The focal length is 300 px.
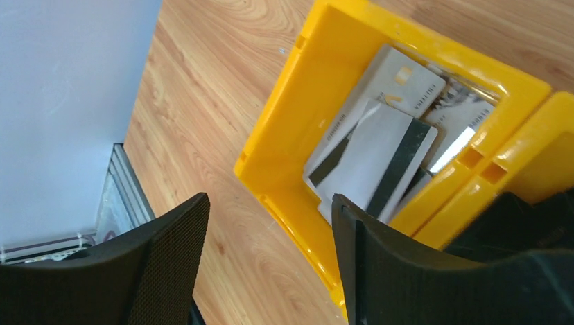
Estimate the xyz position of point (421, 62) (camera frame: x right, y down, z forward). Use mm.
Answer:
(88, -65, 194)

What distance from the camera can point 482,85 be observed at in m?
0.119

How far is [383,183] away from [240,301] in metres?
0.241

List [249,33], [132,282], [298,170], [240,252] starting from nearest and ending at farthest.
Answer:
[132,282]
[298,170]
[249,33]
[240,252]

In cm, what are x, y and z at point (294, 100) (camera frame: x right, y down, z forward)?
(0.5, -4.1, 19.9)

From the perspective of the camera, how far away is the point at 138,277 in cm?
7.6

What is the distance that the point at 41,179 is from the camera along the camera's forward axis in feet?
1.918

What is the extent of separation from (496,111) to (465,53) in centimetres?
2.6

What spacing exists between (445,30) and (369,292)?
18.1 centimetres

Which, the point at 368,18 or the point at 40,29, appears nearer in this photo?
the point at 368,18

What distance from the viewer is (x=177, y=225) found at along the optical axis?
10.5cm

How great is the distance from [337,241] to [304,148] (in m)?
0.121

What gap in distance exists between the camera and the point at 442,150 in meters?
0.189

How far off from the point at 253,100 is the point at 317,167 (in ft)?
0.390

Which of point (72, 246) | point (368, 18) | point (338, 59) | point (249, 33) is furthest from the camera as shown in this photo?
point (72, 246)

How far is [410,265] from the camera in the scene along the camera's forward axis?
62 millimetres

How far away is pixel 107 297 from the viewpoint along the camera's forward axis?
63 mm

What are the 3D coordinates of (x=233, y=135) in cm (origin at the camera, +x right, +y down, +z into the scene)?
(-6.3, -3.2, 35.0)

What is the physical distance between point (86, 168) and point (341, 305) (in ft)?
2.089

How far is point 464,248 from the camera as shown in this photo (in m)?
0.180

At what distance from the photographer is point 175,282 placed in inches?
4.02

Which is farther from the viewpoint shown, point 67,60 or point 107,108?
point 107,108

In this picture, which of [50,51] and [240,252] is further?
[50,51]
